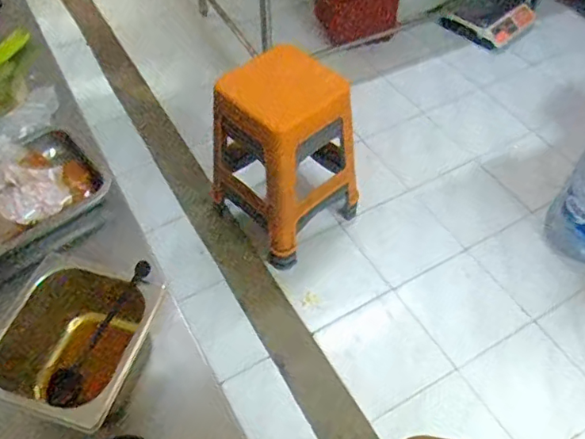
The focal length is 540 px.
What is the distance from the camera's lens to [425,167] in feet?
7.21

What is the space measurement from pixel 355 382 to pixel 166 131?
1430 millimetres

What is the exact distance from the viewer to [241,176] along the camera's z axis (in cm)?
166.1

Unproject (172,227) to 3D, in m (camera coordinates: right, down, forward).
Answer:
(-0.425, 0.029, 1.906)

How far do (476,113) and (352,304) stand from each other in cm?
109.3

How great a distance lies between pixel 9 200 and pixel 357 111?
1543mm

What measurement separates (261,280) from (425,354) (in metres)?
0.55

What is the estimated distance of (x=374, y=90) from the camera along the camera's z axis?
2163mm

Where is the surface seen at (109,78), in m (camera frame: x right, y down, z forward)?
(-0.793, -0.611, 2.340)

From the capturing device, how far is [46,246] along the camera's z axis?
2.547 feet

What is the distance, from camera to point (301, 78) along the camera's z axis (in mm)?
1428

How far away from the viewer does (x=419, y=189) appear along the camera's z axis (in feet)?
6.63

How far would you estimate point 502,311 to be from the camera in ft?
5.67

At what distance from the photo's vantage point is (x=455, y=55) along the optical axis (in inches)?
104.87

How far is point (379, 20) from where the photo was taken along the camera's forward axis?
2528 millimetres

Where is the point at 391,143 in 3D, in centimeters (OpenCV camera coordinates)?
(40.0, -30.4, 216.7)

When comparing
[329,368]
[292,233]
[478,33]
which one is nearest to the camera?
[329,368]

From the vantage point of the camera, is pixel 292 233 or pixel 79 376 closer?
pixel 79 376

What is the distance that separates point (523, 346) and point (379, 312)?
437 millimetres

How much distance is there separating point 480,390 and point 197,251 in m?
1.00

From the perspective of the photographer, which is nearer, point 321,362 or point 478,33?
point 321,362

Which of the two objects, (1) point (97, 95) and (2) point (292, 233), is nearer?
(2) point (292, 233)

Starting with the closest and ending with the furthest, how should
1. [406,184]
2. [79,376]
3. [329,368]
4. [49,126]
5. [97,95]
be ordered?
[79,376]
[49,126]
[329,368]
[406,184]
[97,95]
